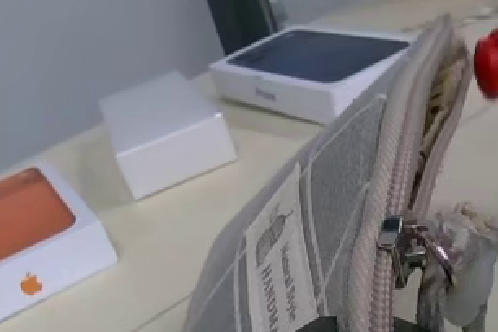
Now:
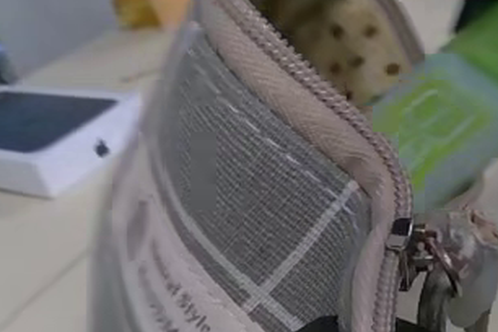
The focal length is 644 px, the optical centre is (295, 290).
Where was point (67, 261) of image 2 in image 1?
hidden
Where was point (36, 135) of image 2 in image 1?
[329, 68]
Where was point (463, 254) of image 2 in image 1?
moved
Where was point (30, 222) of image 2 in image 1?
hidden
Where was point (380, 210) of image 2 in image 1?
moved
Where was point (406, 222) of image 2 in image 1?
on the gripper
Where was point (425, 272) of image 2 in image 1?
on the gripper
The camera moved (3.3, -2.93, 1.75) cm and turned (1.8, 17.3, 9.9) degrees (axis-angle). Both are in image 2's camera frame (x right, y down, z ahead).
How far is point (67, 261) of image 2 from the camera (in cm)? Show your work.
Match in image 1: hidden, so can't triangulate
Depth by eye ≈ 33.0 cm
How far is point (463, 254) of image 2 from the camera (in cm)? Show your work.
Match in image 1: it moved, so can't triangulate
Depth by eye ≈ 9.4 cm
